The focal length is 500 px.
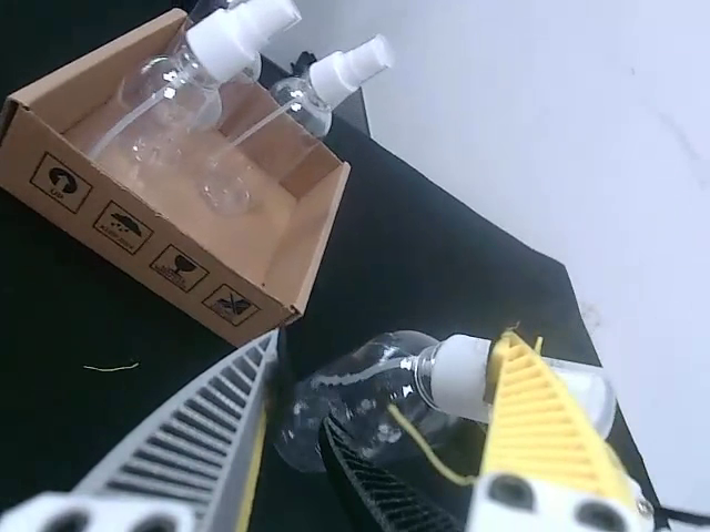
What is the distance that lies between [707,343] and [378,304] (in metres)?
0.492

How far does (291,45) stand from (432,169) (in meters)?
0.805

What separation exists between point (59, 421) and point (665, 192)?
0.774m

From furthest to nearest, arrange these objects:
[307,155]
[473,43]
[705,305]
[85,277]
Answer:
[473,43] > [705,305] > [307,155] > [85,277]

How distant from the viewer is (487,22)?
3.302 feet

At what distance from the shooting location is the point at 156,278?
0.868 feet

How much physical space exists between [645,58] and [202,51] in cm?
78.5

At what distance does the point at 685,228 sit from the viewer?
0.683 meters

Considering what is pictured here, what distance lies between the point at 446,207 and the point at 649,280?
12.97 inches

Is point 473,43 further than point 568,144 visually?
Yes

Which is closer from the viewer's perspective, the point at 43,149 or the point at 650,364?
the point at 43,149

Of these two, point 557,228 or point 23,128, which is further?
point 557,228

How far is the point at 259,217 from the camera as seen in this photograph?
14.17 inches

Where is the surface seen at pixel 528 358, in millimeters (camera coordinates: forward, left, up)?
(110, -40, -22)

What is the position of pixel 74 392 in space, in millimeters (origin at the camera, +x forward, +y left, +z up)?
(221, 117, -58)

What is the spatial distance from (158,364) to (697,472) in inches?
26.43

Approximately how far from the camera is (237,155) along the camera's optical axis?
0.366 metres

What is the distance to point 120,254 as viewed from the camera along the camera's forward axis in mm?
258

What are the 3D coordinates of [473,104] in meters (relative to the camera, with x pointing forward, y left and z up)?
(0.993, -0.255, 0.304)

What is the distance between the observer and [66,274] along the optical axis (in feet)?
0.805

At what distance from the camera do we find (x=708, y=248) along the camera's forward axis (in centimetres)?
65.7

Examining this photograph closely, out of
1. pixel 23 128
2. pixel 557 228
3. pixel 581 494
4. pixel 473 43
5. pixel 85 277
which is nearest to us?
pixel 581 494

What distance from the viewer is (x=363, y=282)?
0.409 m
